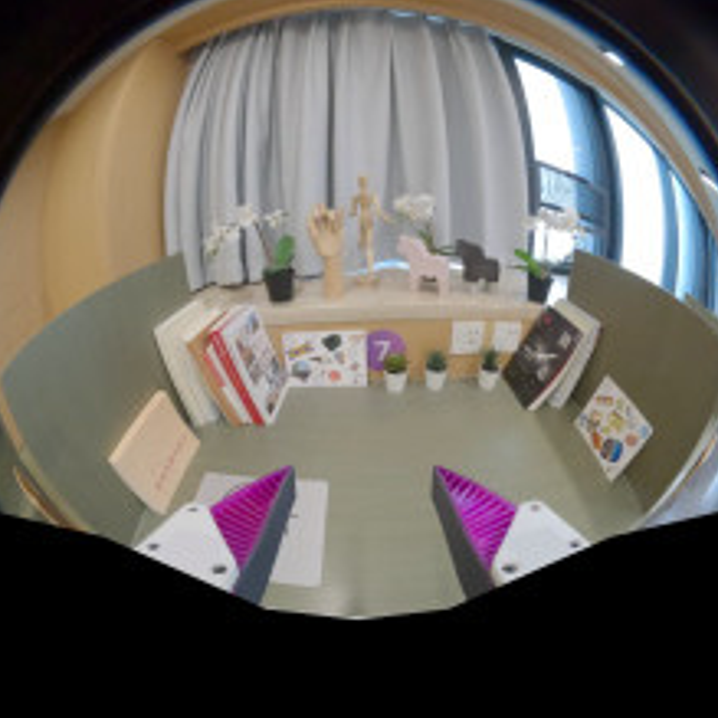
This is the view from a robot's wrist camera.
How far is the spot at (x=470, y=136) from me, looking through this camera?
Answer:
approx. 74.2 centimeters
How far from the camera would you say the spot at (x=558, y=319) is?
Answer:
approx. 59.2 centimeters
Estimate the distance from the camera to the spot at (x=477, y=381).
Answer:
approx. 74.0 centimeters
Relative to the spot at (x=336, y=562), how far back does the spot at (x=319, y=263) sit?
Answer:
approx. 57.9 centimeters
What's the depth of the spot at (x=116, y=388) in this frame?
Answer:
approx. 36.9 centimeters
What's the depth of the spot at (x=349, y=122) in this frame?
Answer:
approx. 73.3 centimeters
